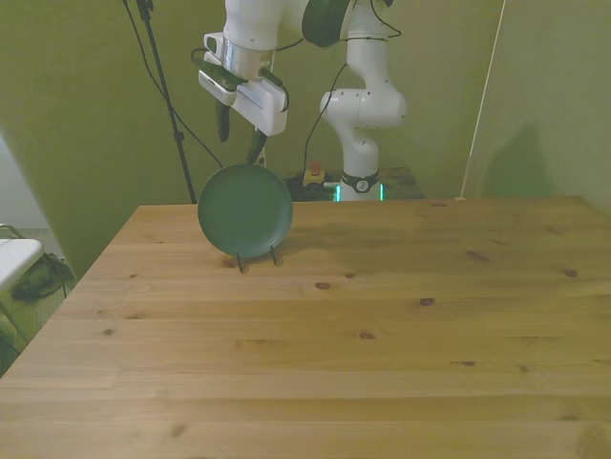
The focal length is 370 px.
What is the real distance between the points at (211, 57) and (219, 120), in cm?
11.8
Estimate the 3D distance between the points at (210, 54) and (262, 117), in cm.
14.5
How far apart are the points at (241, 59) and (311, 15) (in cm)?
12.9
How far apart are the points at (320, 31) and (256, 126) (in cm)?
18.6
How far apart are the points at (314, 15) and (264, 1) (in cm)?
8.8
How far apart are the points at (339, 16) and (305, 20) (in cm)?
5.2
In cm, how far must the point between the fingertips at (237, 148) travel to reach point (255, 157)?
4.9
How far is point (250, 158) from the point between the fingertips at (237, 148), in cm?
5.0
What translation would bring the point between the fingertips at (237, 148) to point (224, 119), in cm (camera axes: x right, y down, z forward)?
-2.1, -5.4, -2.0
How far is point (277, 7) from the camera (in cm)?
54.3
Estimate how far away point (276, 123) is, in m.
0.626
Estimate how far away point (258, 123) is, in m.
0.645
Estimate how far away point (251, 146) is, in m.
0.698
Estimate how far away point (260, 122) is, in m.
0.640
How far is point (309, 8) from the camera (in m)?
0.574
